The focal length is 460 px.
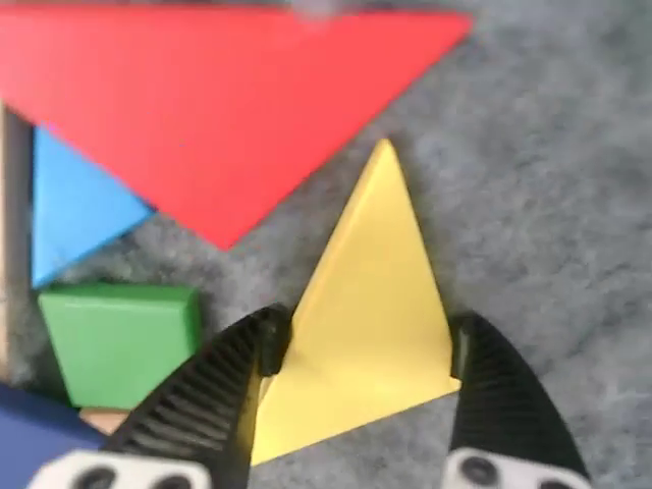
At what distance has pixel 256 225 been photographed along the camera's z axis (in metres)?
0.11

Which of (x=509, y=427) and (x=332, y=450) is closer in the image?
(x=509, y=427)

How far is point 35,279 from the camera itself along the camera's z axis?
0.347ft

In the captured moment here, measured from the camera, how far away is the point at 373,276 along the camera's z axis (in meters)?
0.10

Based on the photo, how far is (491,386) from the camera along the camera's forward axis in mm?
93

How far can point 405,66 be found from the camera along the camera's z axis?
0.283 feet

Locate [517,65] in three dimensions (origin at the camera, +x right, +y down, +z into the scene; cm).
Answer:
(3.9, -3.4, 9.2)

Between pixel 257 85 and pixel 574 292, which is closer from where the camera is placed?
pixel 257 85

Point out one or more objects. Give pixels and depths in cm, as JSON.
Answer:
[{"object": "yellow triangle", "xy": [363, 337], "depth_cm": 11.1}, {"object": "green square", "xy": [116, 337], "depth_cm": 11.1}, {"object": "red triangle", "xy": [225, 112], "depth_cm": 8.9}]

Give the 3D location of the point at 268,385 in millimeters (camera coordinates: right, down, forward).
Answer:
(-13, 37, 117)

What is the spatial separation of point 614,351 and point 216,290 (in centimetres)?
10.3

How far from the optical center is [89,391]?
0.12 metres

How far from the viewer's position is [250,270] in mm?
114

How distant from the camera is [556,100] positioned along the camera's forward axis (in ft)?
0.31

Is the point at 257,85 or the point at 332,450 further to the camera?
the point at 332,450

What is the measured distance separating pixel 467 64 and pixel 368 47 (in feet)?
0.07

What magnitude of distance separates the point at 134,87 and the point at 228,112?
18mm

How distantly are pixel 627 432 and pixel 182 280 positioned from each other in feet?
0.42
